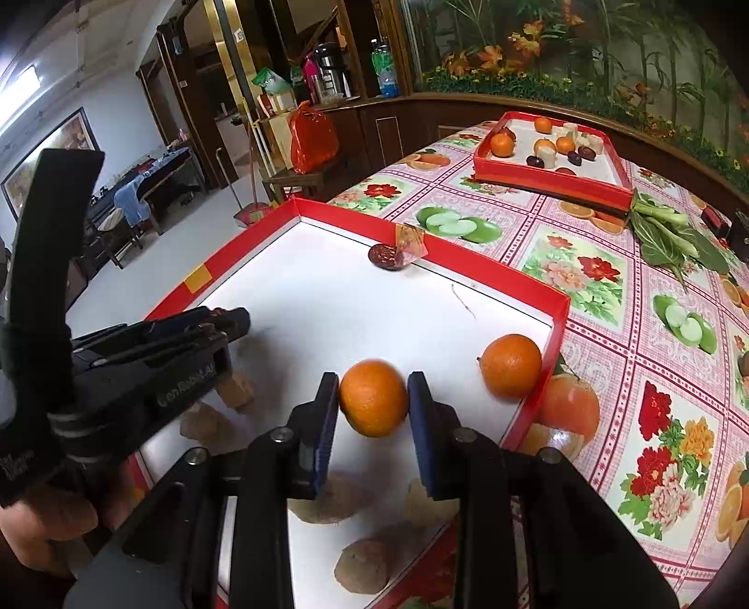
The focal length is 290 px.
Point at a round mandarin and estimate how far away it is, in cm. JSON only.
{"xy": [373, 397], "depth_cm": 10.2}
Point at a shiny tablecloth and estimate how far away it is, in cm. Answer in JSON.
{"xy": [609, 328], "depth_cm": 15.1}
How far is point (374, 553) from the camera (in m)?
0.089
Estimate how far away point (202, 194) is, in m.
3.131
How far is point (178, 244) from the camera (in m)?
2.250
